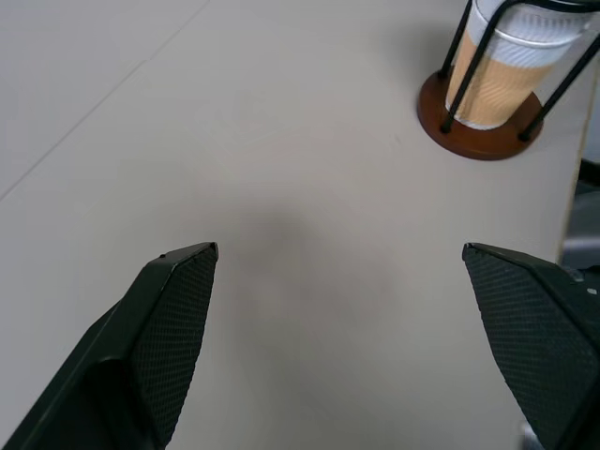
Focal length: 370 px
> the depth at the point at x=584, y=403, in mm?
The camera is 60 millimetres from the point at x=584, y=403.
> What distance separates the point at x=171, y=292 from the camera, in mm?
It's roughly 72 millimetres from the lens.
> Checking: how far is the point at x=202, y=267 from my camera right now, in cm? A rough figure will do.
9 centimetres.
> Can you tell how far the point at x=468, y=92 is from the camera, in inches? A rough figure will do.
It's 11 inches away.
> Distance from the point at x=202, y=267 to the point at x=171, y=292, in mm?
Roughly 21 millimetres.
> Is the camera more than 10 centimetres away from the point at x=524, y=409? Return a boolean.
false
